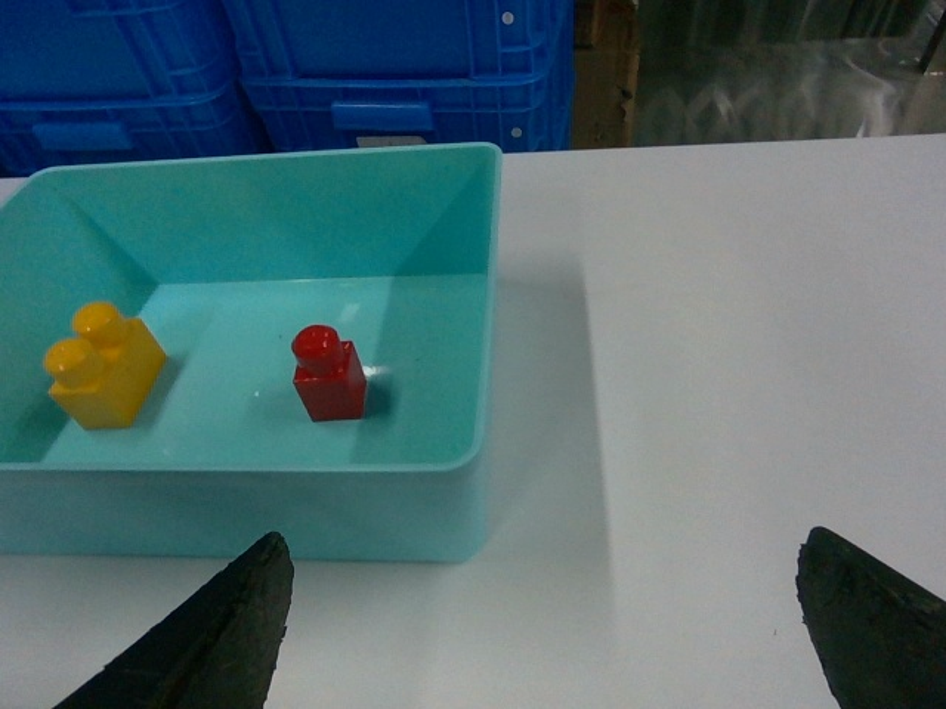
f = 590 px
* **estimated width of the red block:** 3.7 centimeters
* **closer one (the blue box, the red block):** The blue box
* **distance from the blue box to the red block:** 12.8 centimeters
